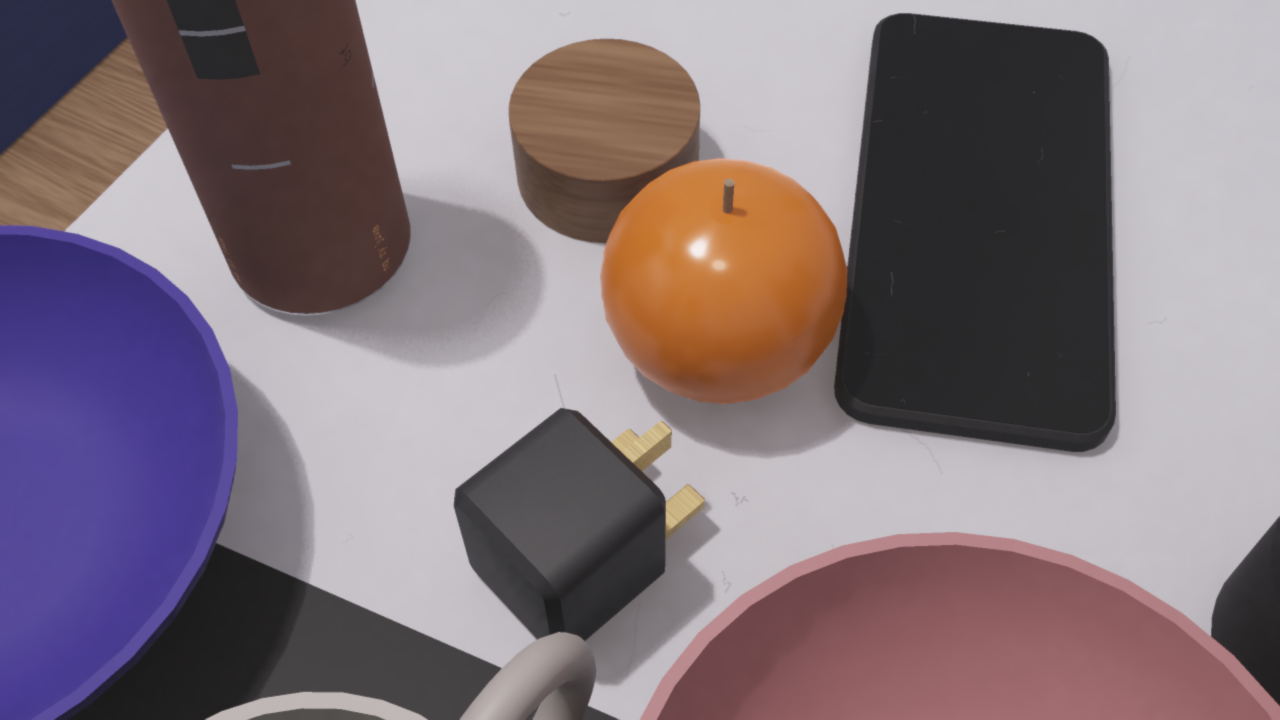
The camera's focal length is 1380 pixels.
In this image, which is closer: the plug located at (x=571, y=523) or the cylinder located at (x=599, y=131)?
the plug
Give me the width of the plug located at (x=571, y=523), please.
0.057 meters
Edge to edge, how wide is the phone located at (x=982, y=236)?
0.073 meters
